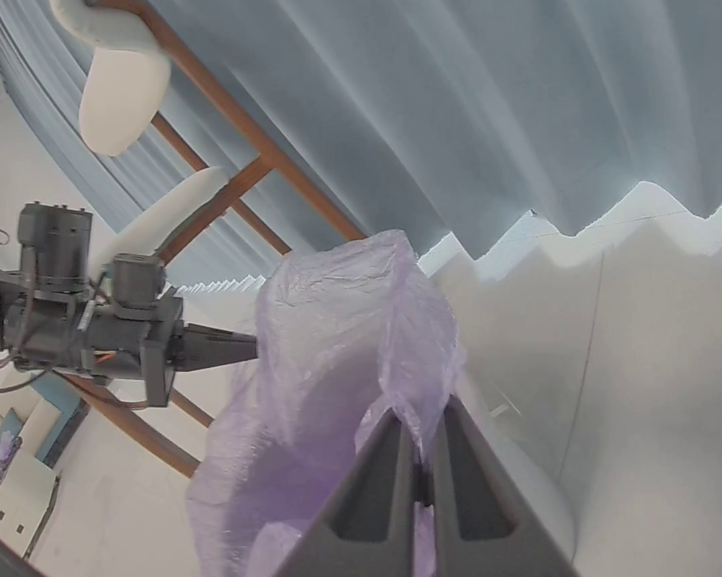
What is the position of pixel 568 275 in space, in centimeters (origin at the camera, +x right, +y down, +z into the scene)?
(29.8, -1.1, 45.0)

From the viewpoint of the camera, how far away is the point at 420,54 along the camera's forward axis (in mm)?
440

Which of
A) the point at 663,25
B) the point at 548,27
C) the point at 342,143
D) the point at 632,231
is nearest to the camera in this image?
the point at 663,25

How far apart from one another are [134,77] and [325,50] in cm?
32.8

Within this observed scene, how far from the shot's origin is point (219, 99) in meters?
0.45

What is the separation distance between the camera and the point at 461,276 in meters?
0.63

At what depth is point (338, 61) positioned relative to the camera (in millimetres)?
449

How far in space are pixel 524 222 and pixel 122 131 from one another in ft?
2.71

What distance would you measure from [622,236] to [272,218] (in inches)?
30.01

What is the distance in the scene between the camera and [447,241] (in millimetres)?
686

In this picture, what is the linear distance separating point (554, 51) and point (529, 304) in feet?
1.16

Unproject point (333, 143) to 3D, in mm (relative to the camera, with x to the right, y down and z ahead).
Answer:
(-59, -272, 633)

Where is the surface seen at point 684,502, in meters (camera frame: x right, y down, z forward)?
(0.275, 0.212, 0.212)

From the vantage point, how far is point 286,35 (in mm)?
507

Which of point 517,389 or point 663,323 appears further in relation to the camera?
point 517,389

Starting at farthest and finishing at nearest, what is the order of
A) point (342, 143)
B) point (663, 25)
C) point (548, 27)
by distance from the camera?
point (342, 143)
point (548, 27)
point (663, 25)

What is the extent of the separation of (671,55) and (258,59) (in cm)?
63.4

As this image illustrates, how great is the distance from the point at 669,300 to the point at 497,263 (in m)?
0.29

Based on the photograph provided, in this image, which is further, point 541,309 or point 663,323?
point 541,309

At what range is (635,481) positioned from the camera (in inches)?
10.21

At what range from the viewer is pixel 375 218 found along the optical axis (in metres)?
0.73

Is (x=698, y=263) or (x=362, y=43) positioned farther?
(x=362, y=43)

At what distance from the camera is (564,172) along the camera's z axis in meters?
0.42
